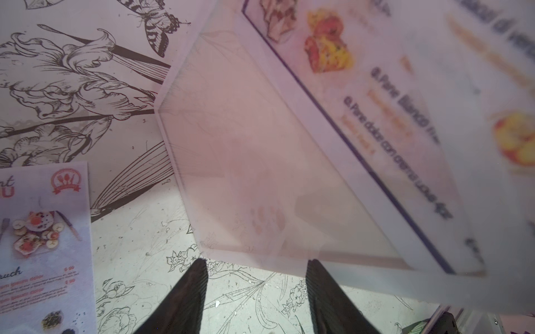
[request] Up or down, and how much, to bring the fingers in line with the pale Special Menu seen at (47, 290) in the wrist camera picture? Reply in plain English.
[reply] In end-effector coordinates, the vertical delta from the gripper's pointing axis to the pale Special Menu seen at (47, 290) is 7.0 centimetres down.
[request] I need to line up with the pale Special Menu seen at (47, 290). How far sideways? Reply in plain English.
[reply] To be in line with the pale Special Menu seen at (47, 290), the fingertips should slide 17.5 centimetres left.
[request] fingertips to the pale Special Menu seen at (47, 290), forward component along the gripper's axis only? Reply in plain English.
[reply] The forward distance from the fingertips along the gripper's axis to the pale Special Menu seen at (47, 290) is 3.1 centimetres.
